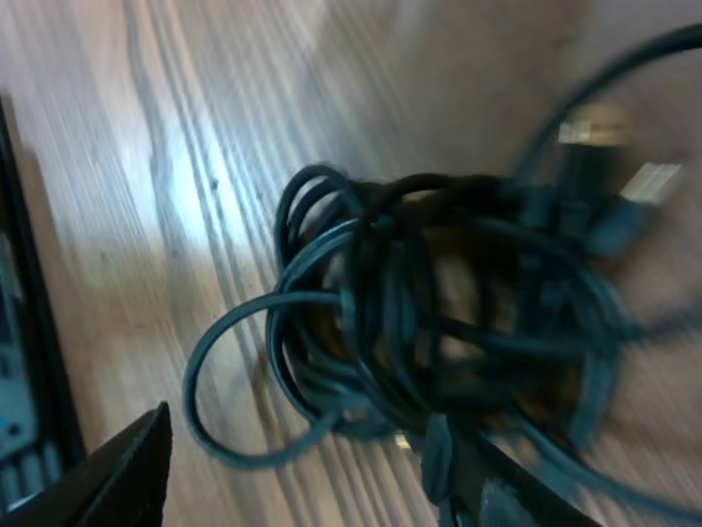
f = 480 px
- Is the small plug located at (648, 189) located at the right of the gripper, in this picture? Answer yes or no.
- yes
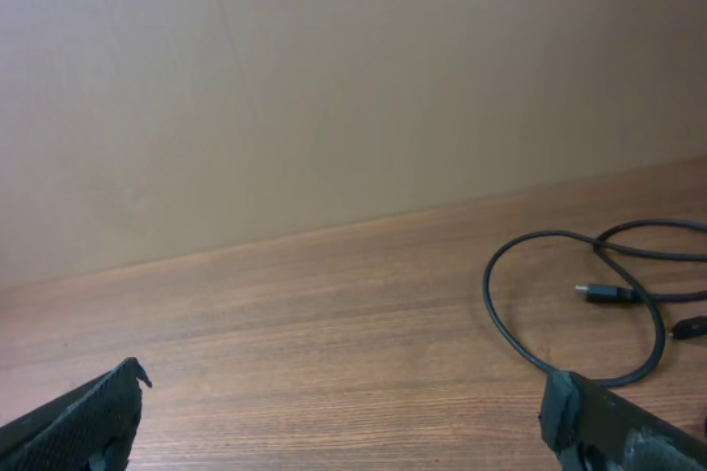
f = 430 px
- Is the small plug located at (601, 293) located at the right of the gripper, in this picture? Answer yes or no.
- yes
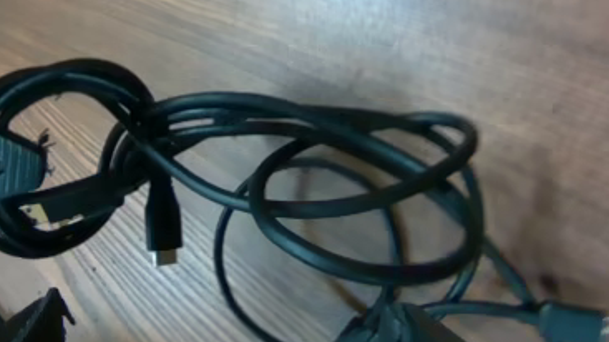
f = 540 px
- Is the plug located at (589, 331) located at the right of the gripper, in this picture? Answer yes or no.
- yes
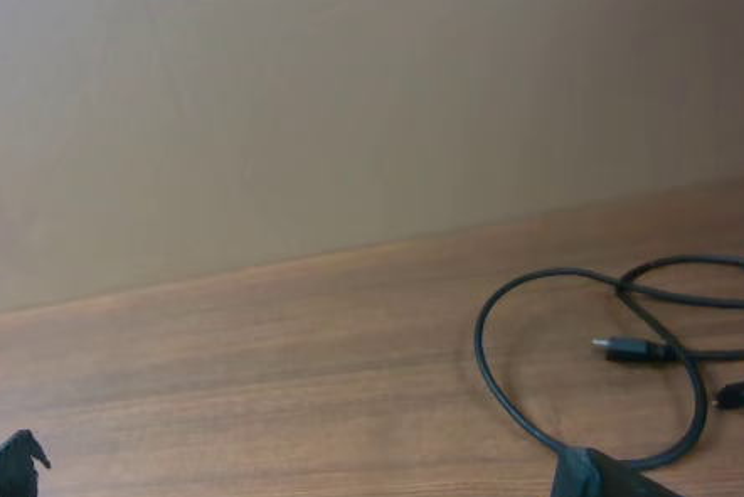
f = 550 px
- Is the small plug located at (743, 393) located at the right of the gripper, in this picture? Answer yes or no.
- yes
